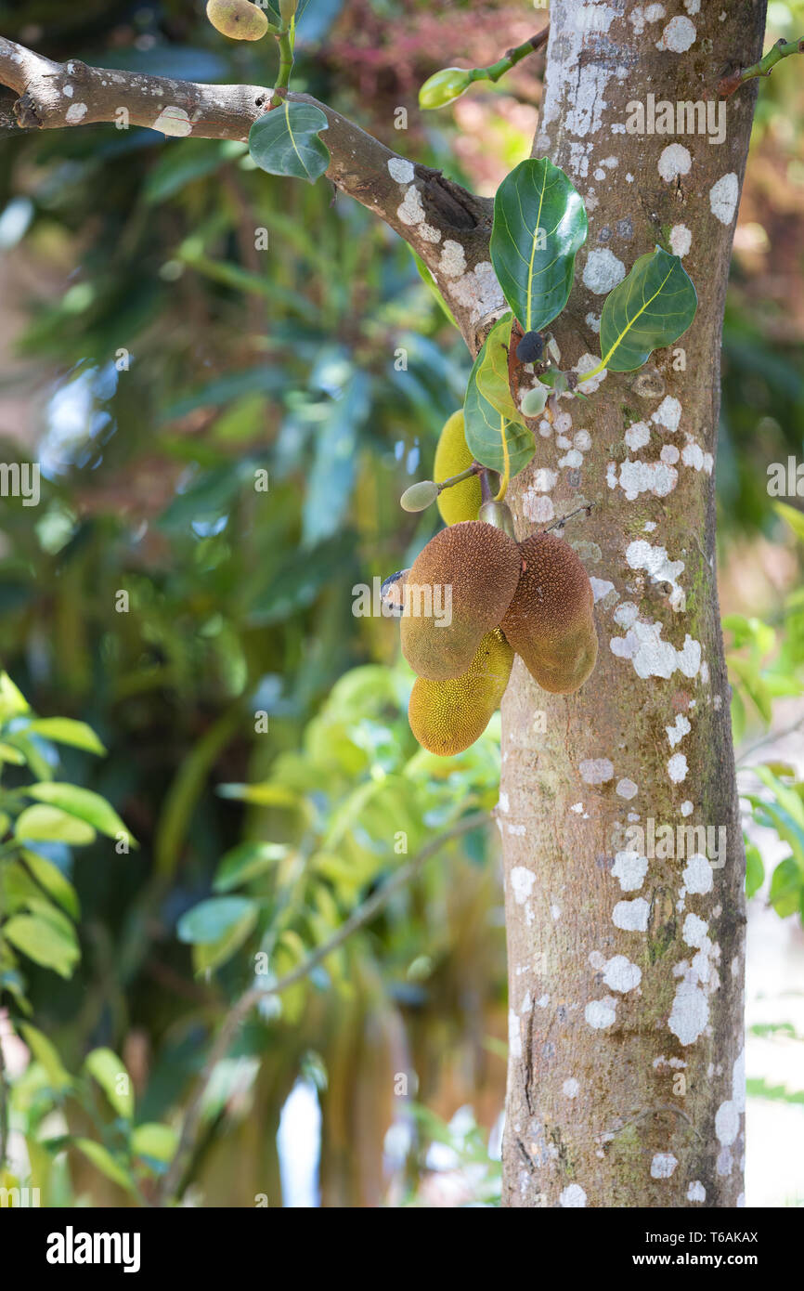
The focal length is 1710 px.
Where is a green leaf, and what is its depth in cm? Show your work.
Pixel: (537, 241)
Opposite edges: (535, 331), (539, 158)
Size in pixels = sqrt((539 - 535)^2 + (331 - 158)^2) = 173 px
Physical size: about 12.4 cm
Distance from the camera = focal length * physical size / size in pixels = 1710 * 12.4 / 173 = 122.6 cm
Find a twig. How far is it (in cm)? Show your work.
Pixel: (284, 983)
Opposite edges: (156, 1204), (473, 813)
Size in pixels = sqrt((473 - 156)^2 + (1204 - 813)^2) = 503 px
Physical size: about 58.3 cm
Distance from the camera = focal length * physical size / size in pixels = 1710 * 58.3 / 503 = 198.2 cm
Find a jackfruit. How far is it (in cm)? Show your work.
Pixel: (552, 615)
Opposite edges: (543, 533), (562, 694)
Size in pixels = sqrt((562 - 543)^2 + (694 - 533)^2) = 162 px
Physical size: about 11.3 cm
Distance from the camera = focal length * physical size / size in pixels = 1710 * 11.3 / 162 = 119.3 cm
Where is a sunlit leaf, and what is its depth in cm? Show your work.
Pixel: (645, 311)
Opposite edges: (609, 370), (679, 258)
Size in pixels = sqrt((679 - 609)^2 + (370 - 258)^2) = 132 px
Physical size: about 9.3 cm
Distance from the camera = focal length * physical size / size in pixels = 1710 * 9.3 / 132 = 120.5 cm
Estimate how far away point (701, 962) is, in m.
1.298
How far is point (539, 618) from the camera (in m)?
1.192
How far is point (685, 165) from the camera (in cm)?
131.5
